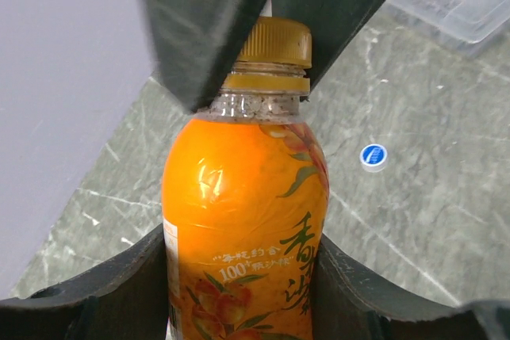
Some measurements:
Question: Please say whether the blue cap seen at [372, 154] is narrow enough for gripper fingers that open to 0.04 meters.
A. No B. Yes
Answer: B. Yes

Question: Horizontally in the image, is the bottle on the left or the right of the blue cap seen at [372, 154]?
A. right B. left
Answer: B. left

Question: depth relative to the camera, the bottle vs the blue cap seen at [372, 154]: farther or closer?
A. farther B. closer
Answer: B. closer

